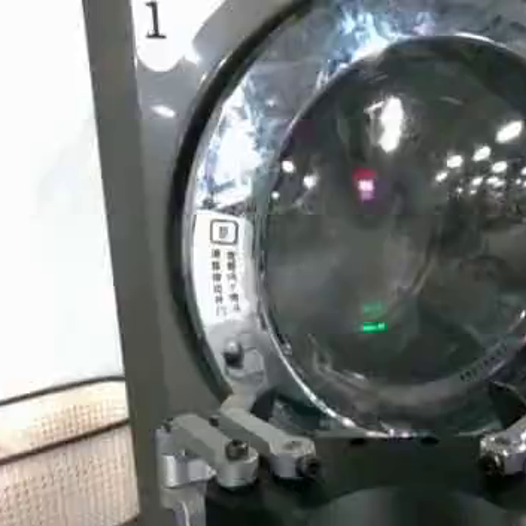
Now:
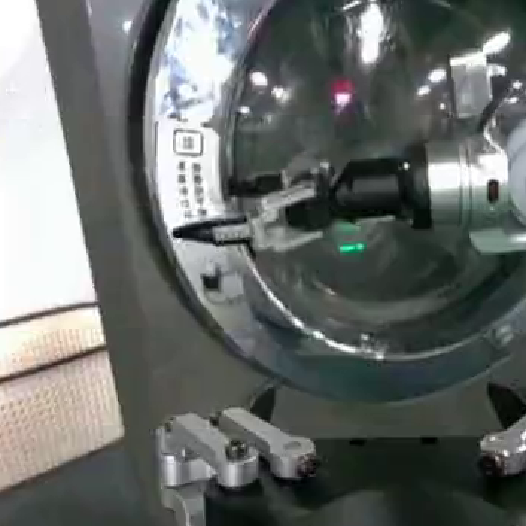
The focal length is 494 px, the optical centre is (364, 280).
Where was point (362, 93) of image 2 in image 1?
[384, 179]
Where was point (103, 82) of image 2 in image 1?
[148, 174]
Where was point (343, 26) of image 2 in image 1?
[367, 122]
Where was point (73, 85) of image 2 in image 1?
[120, 177]
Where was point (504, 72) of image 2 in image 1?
[518, 158]
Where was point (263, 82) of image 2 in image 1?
[293, 172]
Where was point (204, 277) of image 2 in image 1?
[227, 354]
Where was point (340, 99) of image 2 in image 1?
[363, 185]
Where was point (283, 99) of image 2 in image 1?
[312, 186]
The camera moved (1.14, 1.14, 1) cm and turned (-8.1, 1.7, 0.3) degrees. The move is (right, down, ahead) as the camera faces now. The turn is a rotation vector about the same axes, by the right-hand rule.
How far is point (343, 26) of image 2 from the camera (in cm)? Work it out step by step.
Same point in image 1: (367, 122)
Lens distortion: small
With the camera's turn undone = (367, 122) rotated by (8.1, -1.7, -0.3) degrees = (351, 41)
Shift in y = 41 − 26 = 15 px
Pixels from centre = 41 − 280 = -239 px
Depth = (focal length × move down − pixels from centre × move ahead) ÷ shift = (494 × 1.14 − (-239) × 1) ÷ 15 = (563.16 − (-239)) ÷ 15 = 802.16 ÷ 15 = 53.5 cm
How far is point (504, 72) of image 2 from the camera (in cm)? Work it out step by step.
Same point in image 1: (518, 158)
Lens distortion: small
With the camera's turn undone = (518, 158) rotated by (8.1, -1.7, -0.3) degrees = (508, 81)
Shift in y = 81 − 72 = 9 px, too small to triangulate
Depth by eye ≈ 61.8 cm
